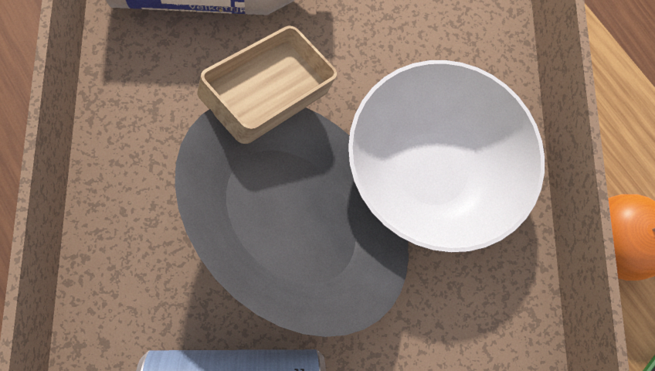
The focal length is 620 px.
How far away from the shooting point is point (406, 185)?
0.498m

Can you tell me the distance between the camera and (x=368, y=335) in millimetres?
470

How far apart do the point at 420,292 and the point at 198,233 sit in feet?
0.626

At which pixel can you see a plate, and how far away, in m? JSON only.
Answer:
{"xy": [288, 225], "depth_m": 0.436}

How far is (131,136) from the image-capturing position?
48.9 cm

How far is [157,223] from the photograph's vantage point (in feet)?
1.557

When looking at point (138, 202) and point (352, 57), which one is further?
point (352, 57)

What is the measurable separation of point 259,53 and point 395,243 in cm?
17.5

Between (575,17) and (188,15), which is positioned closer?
(575,17)

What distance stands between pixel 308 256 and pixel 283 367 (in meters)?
0.076

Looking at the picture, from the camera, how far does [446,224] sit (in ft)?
1.596

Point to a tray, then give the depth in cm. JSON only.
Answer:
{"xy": [266, 83], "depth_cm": 45.6}

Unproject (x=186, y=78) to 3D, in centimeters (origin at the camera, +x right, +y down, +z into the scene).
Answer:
(-11.5, -8.7, 50.6)

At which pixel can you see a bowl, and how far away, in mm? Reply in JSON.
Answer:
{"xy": [446, 155], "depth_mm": 508}

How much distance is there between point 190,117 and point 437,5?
0.237 m

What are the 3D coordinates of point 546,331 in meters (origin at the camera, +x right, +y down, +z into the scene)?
(0.171, 0.114, 0.485)

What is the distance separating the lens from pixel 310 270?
1.397 ft

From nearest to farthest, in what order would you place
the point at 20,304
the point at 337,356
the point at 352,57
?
the point at 20,304, the point at 337,356, the point at 352,57

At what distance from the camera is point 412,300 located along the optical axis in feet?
1.574

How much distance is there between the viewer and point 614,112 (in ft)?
1.776
